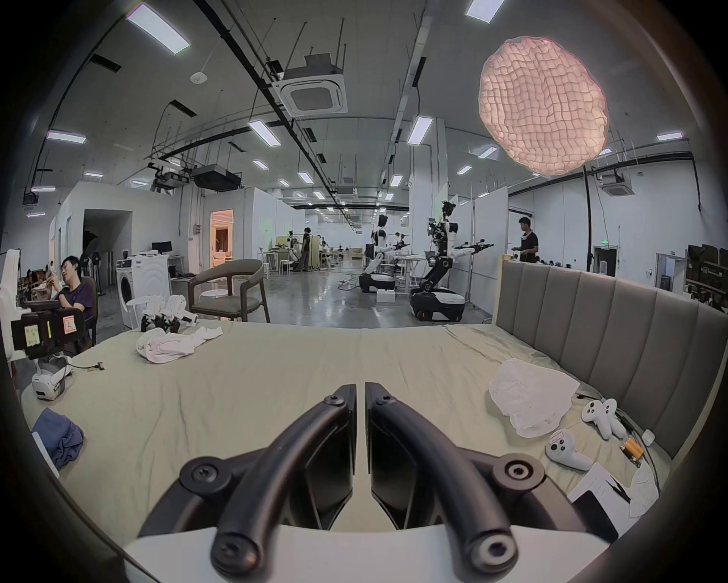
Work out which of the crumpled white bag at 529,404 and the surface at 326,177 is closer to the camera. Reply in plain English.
Between the crumpled white bag at 529,404 and the surface at 326,177, the one closer to the camera is the crumpled white bag at 529,404.
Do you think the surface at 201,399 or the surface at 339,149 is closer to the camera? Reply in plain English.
Of the surface at 201,399 and the surface at 339,149, nearest the camera position is the surface at 201,399.
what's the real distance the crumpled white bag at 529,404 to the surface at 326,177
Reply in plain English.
Straight-line distance, the crumpled white bag at 529,404 to the surface at 326,177: 28.2 feet.
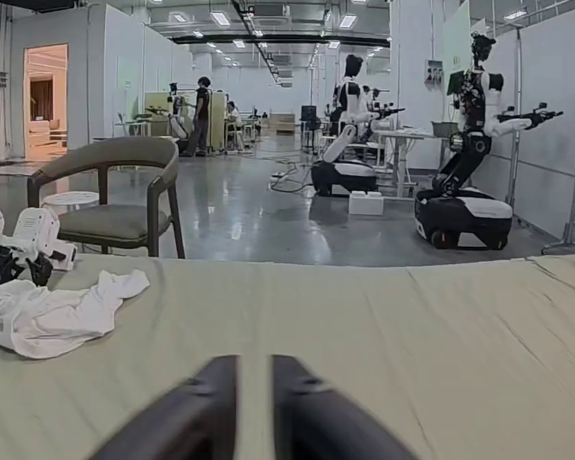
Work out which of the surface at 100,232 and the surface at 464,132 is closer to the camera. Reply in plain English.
Between the surface at 100,232 and the surface at 464,132, the one closer to the camera is the surface at 100,232.
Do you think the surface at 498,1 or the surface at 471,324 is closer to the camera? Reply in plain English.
Of the surface at 498,1 and the surface at 471,324, nearest the camera position is the surface at 471,324.
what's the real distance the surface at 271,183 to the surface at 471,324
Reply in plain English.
Straight-line distance, the surface at 271,183 to the surface at 471,324: 14.0 feet.
